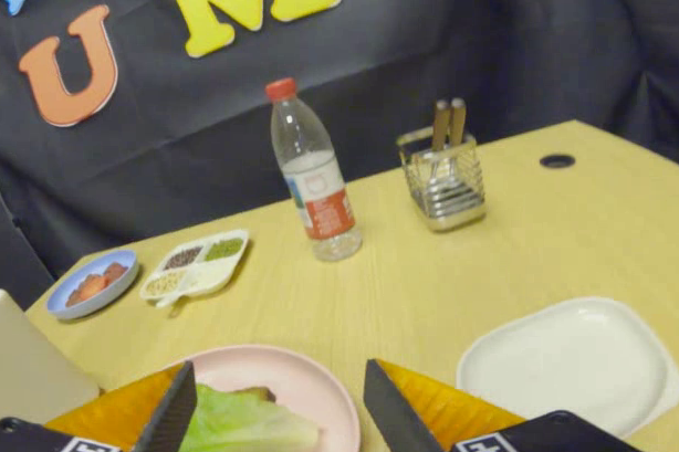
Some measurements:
Q: For someone facing the lens head-on, which arm, left or right, would have to reach across their body to touch the small blue dish near column 69, row 312?
A: left
Q: Leaving out the nearer of the green lettuce leaf near column 246, row 433 and the bottle near column 304, row 151 to the camera, is the bottle near column 304, row 151 the one left?
A: yes
Q: If a lamp at the camera lit two equally pale objects, which would get more light, the green lettuce leaf near column 246, row 433 or the bottle near column 304, row 151?
A: the green lettuce leaf
Q: If you swept your gaze across the photo from one side edge to the other, which edge, right or left, should you start from to reach the small blue dish near column 69, row 312 as early as possible?
A: left
